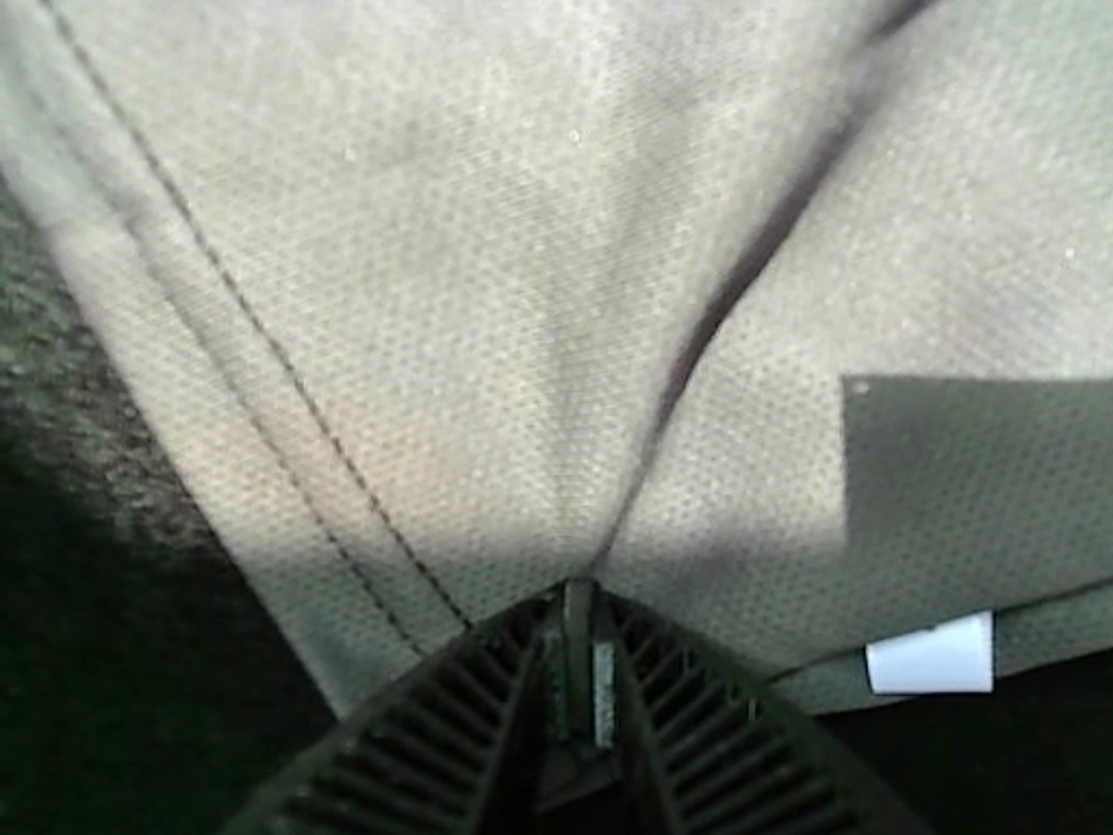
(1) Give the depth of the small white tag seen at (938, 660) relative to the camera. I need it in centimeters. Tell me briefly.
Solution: Depth: 14 cm.
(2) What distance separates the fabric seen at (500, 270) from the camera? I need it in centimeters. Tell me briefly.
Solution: Close to 13 cm.
